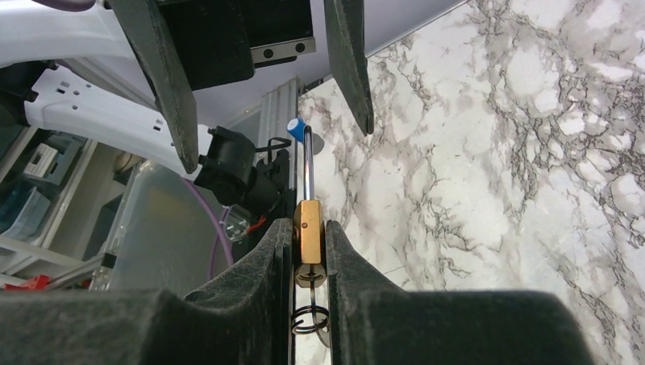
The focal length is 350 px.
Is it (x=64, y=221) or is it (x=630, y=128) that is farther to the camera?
(x=64, y=221)

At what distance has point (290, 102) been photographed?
27.29 inches

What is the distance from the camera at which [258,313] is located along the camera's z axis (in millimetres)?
64

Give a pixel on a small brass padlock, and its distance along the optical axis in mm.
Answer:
(310,239), 131 mm

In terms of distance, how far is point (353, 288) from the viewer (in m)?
0.078

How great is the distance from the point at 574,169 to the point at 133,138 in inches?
19.08

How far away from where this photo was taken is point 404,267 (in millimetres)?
388

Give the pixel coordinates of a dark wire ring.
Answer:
(310, 321)

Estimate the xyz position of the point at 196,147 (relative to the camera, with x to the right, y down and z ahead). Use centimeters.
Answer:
(-5.9, -1.6, 16.5)

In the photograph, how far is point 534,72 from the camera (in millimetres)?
416

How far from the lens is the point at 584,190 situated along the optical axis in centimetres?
32.4

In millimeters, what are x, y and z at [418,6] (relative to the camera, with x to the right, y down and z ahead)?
(167, -309, 607)

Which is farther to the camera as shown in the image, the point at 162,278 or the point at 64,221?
the point at 64,221

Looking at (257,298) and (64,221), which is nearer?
(257,298)

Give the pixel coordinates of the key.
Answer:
[312, 296]

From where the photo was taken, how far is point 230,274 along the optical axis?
88 millimetres

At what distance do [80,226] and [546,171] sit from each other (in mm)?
2507

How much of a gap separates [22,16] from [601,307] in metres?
0.536

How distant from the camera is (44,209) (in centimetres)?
182.3

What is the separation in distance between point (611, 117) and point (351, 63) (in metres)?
0.328
